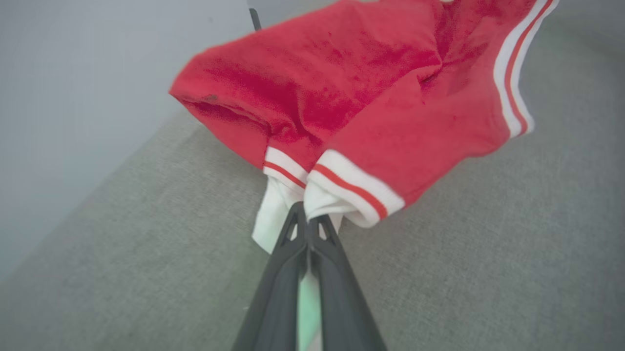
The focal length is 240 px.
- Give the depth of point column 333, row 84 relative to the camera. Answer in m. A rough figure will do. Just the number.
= 0.16
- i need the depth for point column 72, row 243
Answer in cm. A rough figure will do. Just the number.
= 19
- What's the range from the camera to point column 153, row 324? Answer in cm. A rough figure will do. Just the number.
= 14
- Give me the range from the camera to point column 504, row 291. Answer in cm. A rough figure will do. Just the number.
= 13
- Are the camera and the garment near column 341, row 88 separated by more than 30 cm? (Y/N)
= N
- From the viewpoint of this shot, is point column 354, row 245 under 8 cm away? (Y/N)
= N
